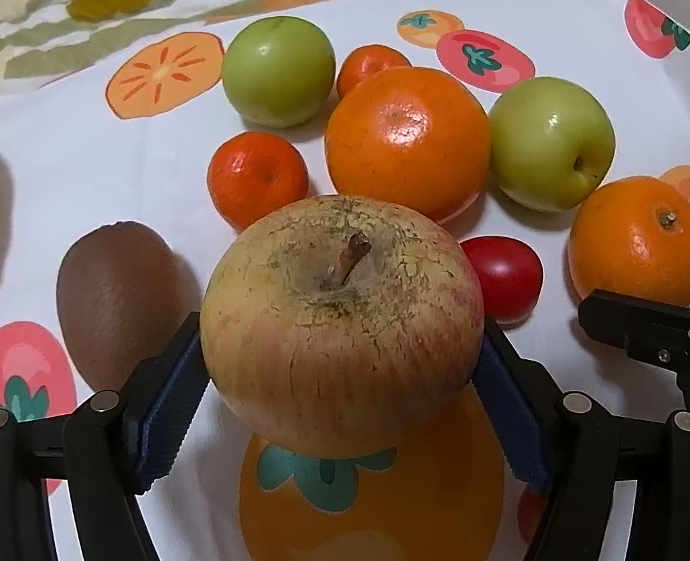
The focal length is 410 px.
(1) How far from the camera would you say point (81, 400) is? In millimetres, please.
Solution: 136
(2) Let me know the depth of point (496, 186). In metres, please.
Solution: 0.170
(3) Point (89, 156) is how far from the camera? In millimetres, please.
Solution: 188
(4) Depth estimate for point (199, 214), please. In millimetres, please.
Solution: 170
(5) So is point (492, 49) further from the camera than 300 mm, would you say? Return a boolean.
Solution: False
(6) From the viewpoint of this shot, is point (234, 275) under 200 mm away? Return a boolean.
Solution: True
